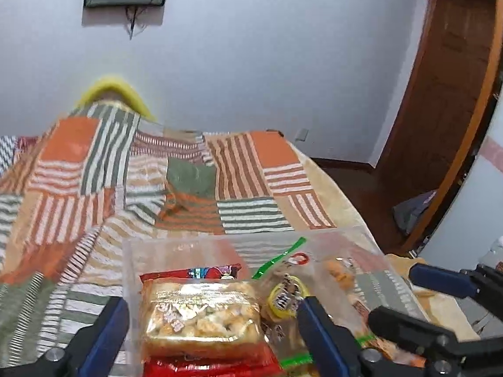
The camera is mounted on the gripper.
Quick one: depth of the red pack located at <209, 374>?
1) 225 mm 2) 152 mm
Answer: 2
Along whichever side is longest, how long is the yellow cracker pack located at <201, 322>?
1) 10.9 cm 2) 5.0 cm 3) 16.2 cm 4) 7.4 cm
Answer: 4
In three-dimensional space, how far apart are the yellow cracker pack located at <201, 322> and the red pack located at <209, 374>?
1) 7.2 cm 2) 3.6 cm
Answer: 2
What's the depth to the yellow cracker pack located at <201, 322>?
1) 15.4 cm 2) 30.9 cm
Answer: 1
